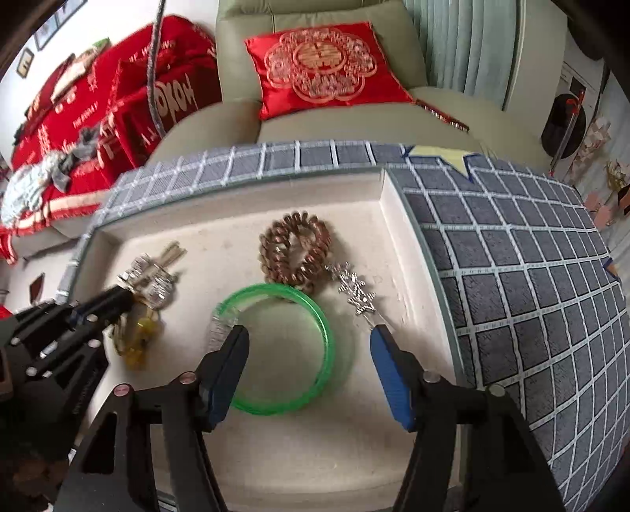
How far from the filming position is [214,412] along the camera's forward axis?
6.5 centimetres

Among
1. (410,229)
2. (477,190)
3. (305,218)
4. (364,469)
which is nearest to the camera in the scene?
(364,469)

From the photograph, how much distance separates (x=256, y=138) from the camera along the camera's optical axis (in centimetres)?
49.3

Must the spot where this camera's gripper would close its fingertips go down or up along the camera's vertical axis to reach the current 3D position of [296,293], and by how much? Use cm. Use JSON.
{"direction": "up", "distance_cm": 2.3}

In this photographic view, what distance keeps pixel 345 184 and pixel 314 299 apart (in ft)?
0.298

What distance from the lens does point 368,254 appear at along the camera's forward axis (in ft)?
0.549

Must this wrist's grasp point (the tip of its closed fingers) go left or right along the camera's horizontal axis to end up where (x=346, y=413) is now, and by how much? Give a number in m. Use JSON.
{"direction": "right", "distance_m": 0.020}

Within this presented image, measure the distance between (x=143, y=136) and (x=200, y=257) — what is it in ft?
2.080

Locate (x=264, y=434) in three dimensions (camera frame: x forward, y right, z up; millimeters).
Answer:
(113, -25, -94)

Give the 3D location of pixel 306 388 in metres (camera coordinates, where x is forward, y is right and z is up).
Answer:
(0.125, -0.001, -0.067)

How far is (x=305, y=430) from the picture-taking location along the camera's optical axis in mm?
113

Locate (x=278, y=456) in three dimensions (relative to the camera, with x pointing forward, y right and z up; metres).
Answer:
(0.106, -0.017, -0.105)

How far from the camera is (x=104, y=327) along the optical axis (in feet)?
0.393

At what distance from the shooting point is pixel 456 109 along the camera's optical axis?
0.453 meters

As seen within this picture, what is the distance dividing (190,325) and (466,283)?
7.76 inches

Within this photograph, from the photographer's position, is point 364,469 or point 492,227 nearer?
point 364,469

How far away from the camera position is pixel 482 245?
6.44 inches

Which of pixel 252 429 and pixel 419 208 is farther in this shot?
pixel 419 208

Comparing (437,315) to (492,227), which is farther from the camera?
(492,227)

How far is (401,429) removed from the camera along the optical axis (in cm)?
10.8

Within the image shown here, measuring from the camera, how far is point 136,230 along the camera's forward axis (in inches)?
7.58

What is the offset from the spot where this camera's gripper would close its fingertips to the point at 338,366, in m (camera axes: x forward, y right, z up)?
(0.001, 0.016, -0.019)

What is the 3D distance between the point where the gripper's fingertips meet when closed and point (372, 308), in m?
0.042

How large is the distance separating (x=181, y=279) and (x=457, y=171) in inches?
11.34

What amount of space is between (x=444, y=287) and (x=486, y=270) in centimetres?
4.6

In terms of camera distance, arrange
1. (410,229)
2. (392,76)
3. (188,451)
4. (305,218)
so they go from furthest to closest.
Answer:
(392,76) > (305,218) > (410,229) > (188,451)

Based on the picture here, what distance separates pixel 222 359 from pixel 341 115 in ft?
1.832
